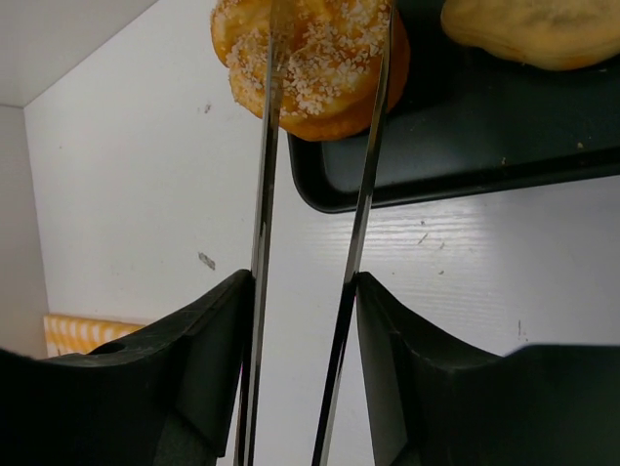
Figure out whether the point at (405, 367) or the flat black tray at (467, 125) is nearer the camera.
Answer:
The point at (405, 367).
Figure out whether the paler bun at (523, 27) or the point at (127, 369) is nearer the camera.
Answer:
The point at (127, 369).
Figure out whether the point at (553, 395) or the point at (318, 411) is nearer the camera.
Answer:
The point at (553, 395).
Figure out whether the point at (595, 182) or the point at (452, 154) is nearer the camera.
Answer:
The point at (595, 182).
